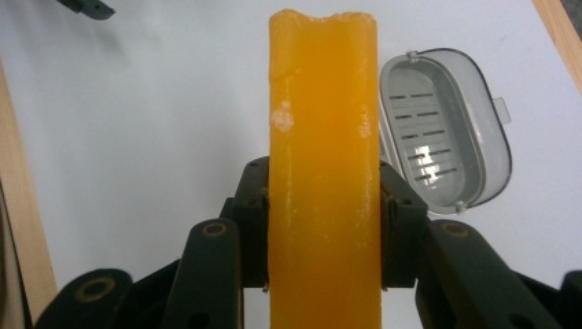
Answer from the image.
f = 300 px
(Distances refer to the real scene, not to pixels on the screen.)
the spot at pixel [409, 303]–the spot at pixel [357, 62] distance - 23.1 centimetres
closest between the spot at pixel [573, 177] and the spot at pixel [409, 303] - The spot at pixel [409, 303]
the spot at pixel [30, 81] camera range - 23.9 centimetres
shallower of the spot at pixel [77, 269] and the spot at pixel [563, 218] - The spot at pixel [77, 269]
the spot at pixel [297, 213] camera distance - 8.1 centimetres
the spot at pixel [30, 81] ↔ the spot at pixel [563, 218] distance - 48.0 centimetres
